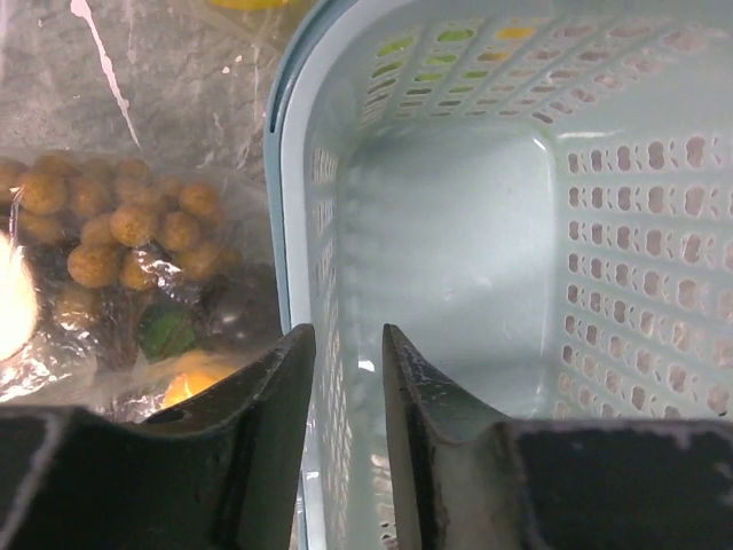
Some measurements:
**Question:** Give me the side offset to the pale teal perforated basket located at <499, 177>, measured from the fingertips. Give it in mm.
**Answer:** 91 to the right

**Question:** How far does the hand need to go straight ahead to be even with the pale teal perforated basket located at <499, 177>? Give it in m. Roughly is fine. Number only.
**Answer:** 0.18

